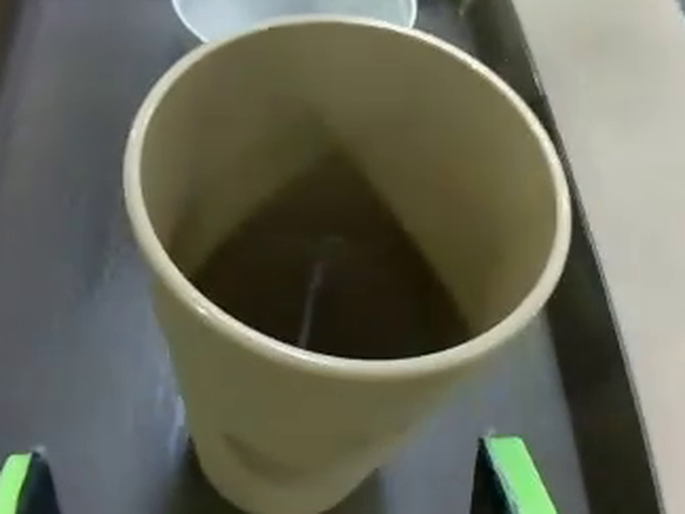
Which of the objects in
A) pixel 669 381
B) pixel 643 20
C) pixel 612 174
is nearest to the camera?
pixel 669 381

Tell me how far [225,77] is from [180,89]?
15mm

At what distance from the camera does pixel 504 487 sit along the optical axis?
0.392ft

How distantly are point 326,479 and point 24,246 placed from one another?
0.186 meters

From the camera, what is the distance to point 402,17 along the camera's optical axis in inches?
13.68

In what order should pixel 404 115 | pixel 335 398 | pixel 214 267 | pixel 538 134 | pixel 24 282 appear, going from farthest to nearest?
pixel 24 282, pixel 214 267, pixel 404 115, pixel 538 134, pixel 335 398

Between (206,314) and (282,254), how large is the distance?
0.399 ft

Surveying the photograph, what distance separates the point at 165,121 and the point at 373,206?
3.13 inches

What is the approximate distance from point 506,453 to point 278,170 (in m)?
0.107

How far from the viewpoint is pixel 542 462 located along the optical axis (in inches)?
11.55

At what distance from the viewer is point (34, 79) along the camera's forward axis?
359 millimetres

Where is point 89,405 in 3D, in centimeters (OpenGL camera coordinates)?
(-9.6, -5.6, -27.7)

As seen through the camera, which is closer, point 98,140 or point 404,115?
point 404,115

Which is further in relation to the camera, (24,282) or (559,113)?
(559,113)

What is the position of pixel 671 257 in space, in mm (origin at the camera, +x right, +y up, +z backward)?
(167, 0, -366)

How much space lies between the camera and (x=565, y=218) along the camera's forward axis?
14.7cm

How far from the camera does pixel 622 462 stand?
0.280 m

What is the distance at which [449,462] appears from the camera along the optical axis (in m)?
0.288

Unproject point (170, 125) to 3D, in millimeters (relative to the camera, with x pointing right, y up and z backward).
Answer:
(-36, 27, -156)

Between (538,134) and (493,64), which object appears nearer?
(538,134)

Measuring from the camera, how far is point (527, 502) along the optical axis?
115 mm

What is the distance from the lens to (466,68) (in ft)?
0.549

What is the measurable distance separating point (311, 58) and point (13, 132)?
224 millimetres
